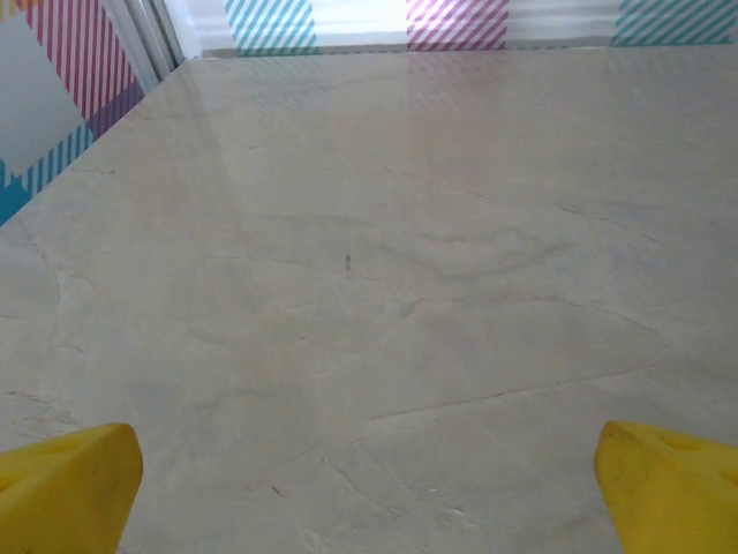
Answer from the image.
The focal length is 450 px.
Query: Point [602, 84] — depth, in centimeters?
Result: 32.0 centimeters
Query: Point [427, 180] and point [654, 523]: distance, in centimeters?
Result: 20.9 centimeters
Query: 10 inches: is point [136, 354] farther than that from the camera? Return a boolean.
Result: false
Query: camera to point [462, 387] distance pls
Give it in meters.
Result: 0.169 meters
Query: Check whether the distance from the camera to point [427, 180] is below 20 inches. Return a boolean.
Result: true
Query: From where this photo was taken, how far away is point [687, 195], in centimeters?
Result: 22.9 centimeters
